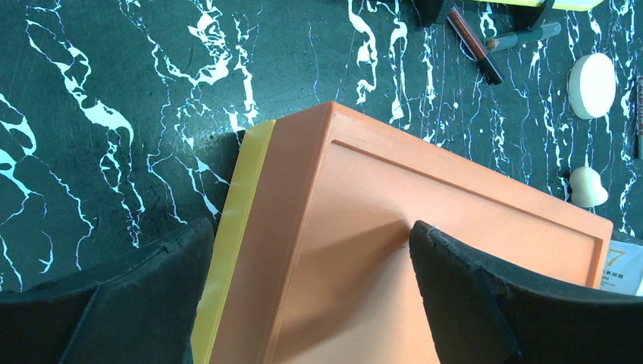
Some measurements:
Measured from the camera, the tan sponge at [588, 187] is 43 cm away.
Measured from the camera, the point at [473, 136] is 37 cm away.
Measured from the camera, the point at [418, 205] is 15 cm away.
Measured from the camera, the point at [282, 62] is 27 cm away.
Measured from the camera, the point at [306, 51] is 28 cm away.
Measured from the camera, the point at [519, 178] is 41 cm away.
